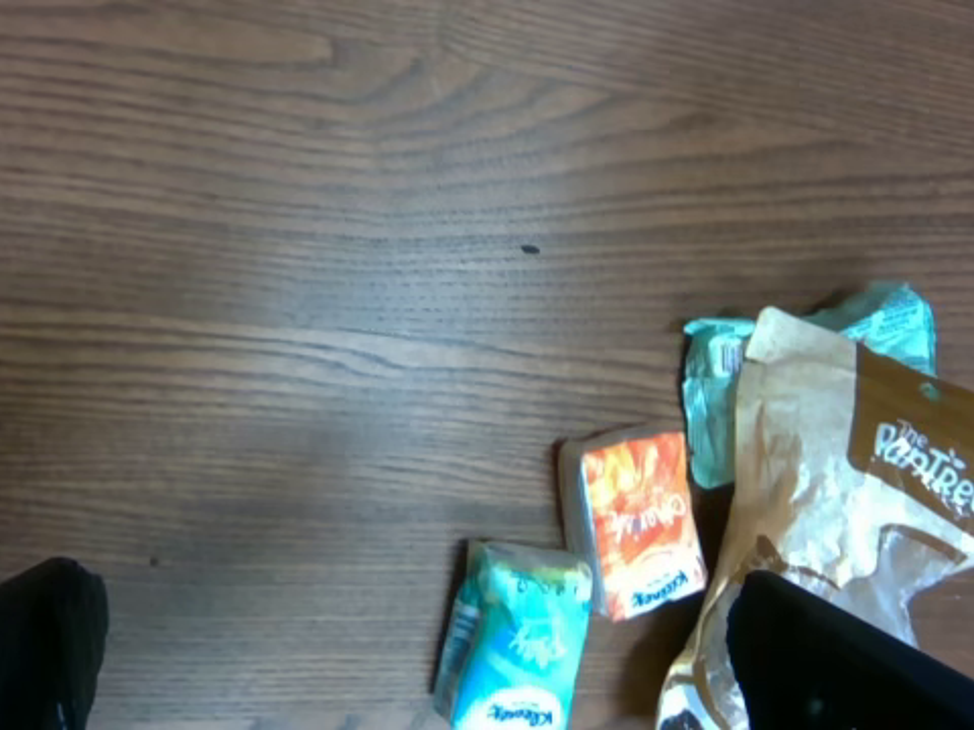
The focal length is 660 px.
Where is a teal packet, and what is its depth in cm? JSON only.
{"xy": [520, 615], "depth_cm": 25.7}
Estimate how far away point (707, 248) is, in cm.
31.4
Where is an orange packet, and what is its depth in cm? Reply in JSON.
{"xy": [623, 487], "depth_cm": 27.6}
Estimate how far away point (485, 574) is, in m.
0.262
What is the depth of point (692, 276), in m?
0.312
